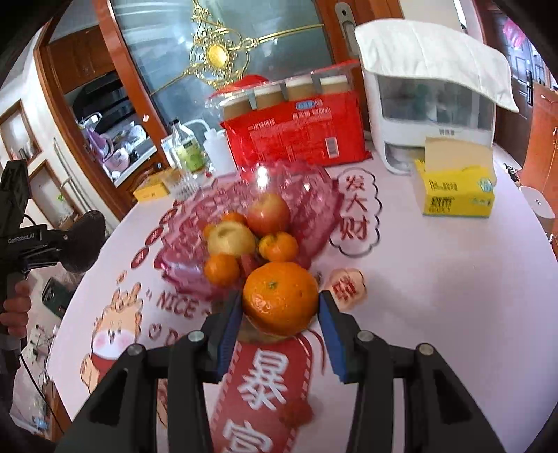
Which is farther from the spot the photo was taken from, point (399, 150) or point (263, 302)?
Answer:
Point (399, 150)
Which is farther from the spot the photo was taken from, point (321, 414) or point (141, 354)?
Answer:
Point (321, 414)
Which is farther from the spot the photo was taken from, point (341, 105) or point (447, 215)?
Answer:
Point (341, 105)
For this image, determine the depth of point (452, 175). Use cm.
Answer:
About 22.9 centimetres
